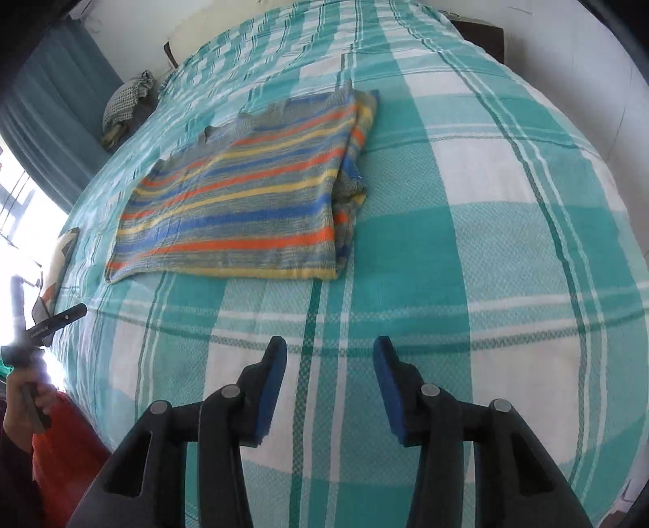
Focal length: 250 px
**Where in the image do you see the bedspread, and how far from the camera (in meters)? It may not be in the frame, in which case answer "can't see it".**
(486, 251), 0.127 metres

